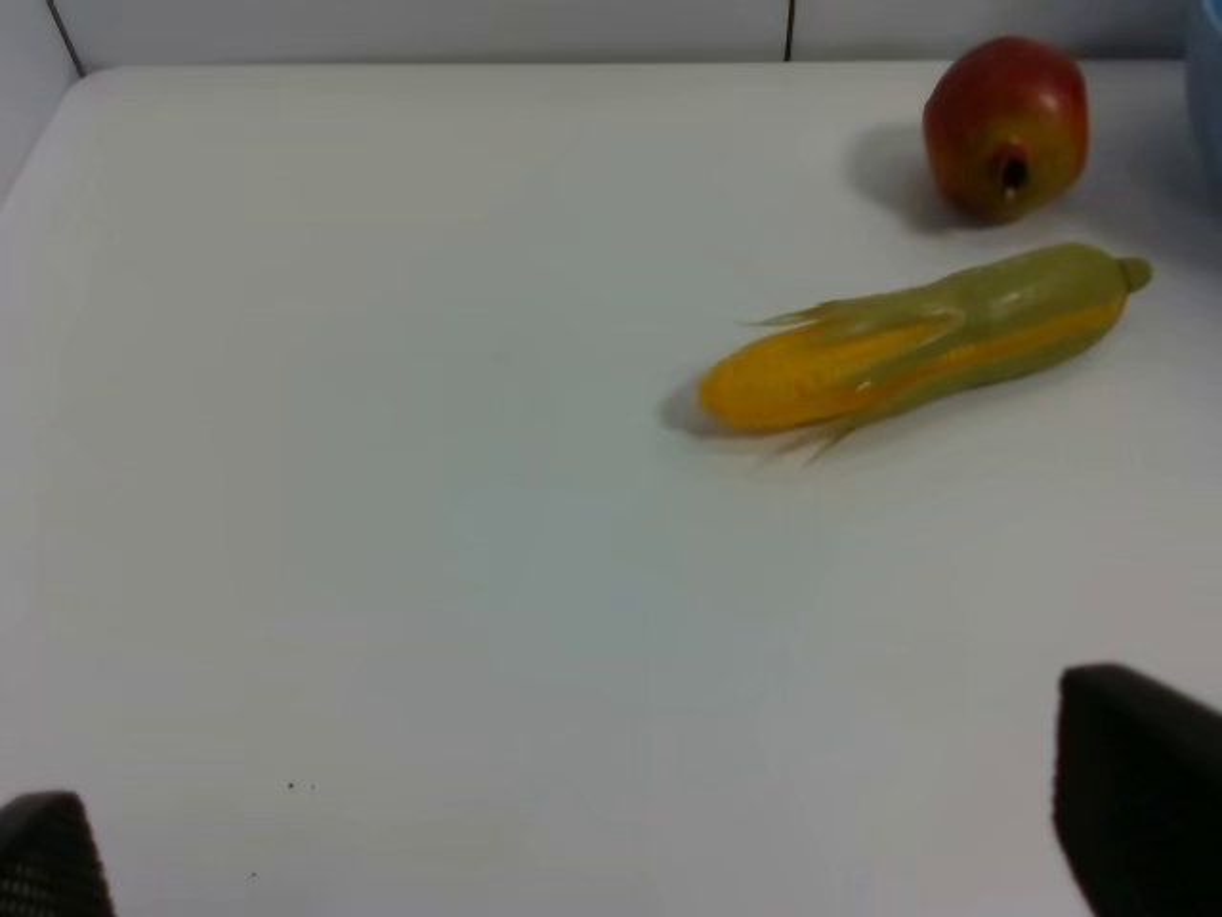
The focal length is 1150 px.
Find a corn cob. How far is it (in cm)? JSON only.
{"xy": [915, 362], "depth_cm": 41.8}
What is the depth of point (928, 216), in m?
0.523
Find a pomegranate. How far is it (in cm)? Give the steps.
Pixel: (1007, 128)
Edge pixels: (993, 40), (1020, 216)
Size in pixels = √((1020 − 993)² + (216 − 40)²) = 178 px
Physical size ≈ 7.3 cm
Distance = focal length × physical size / size in pixels = 1150 × 7.3 / 178 = 47.2 cm
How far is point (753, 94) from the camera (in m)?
0.590
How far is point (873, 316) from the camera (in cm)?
42.1
